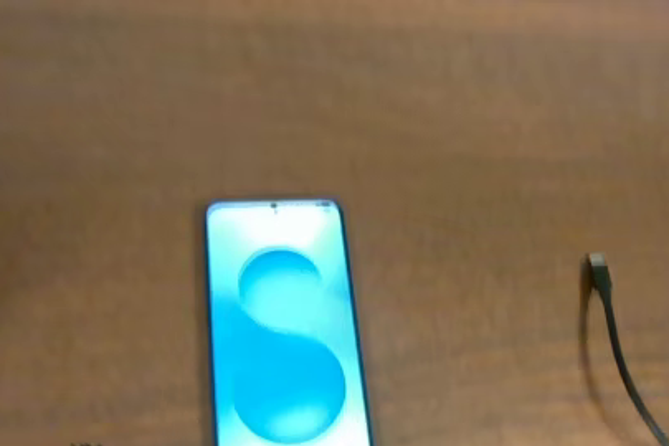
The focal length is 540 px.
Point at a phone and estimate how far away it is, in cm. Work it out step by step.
Location: (291, 415)
Endpoints: (212, 360), (358, 345)
Size in pixels = sqrt((358 - 212)**2 + (360 - 345)**2) = 147 px
Real size ~ 7.4 cm
Distance from the camera = focal length * real size / size in pixels = 540 * 7.4 / 147 = 27.2 cm
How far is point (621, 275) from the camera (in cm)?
34.4
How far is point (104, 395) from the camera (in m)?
0.256
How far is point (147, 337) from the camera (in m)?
0.268
